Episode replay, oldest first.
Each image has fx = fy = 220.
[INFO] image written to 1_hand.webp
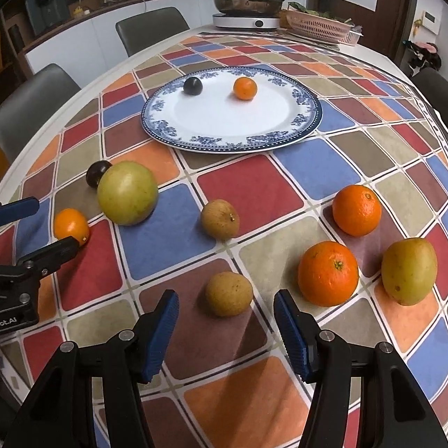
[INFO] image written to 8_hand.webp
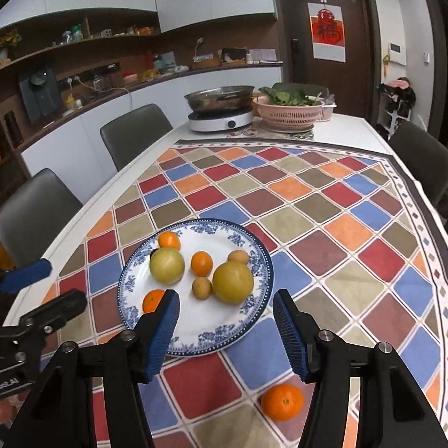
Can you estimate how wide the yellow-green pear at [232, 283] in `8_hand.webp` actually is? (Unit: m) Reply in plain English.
Best guess: 0.048 m.
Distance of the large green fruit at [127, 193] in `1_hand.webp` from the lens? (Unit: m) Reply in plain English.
I'd say 0.136 m.
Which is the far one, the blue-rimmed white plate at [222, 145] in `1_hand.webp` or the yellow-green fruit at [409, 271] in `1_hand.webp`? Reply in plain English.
Looks like the blue-rimmed white plate.
